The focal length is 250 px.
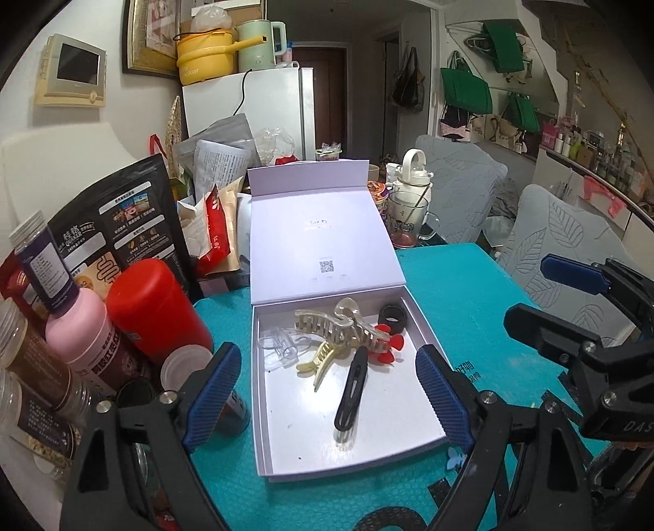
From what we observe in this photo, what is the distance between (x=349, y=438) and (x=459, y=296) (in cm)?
30.4

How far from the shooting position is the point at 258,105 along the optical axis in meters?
0.763

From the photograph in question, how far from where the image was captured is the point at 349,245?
0.384 meters

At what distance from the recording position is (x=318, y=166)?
0.424m

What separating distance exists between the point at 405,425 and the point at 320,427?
10.1cm

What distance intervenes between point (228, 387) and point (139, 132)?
78.3cm

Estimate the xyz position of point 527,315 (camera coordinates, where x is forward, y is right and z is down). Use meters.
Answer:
(0.086, 0.093, 0.018)

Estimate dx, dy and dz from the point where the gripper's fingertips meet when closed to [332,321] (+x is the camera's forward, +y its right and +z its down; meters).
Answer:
(0.174, 0.009, 0.020)

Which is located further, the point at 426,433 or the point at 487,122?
the point at 487,122

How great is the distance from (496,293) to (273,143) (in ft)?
2.201

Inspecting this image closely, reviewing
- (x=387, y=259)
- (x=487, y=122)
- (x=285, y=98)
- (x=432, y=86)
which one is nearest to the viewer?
(x=387, y=259)

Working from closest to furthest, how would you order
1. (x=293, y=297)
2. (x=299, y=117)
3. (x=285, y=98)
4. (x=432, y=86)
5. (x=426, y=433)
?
(x=426, y=433) → (x=293, y=297) → (x=285, y=98) → (x=299, y=117) → (x=432, y=86)

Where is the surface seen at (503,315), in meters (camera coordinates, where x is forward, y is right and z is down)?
(0.362, 0.319, 0.071)

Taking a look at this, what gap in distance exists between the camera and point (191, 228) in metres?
0.375

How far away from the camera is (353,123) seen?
126.78 inches

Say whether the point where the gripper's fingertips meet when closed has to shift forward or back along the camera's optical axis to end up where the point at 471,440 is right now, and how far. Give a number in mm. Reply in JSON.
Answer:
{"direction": "back", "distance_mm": 76}

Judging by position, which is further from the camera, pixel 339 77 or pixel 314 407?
pixel 339 77

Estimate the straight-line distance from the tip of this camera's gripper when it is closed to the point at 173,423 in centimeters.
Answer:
8.7

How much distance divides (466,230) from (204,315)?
2.473ft

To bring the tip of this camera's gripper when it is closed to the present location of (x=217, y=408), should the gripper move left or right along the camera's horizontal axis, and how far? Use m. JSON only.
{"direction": "left", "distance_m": 0.042}

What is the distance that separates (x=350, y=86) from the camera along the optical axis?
289.9 cm

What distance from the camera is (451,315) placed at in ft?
1.223

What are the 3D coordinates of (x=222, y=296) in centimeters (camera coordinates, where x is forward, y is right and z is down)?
(40.3, -17.5, 3.5)

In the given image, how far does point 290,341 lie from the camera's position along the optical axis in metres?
0.346

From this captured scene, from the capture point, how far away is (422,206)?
1.577 ft

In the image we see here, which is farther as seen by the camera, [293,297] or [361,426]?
[293,297]

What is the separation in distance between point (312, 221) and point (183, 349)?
282 mm
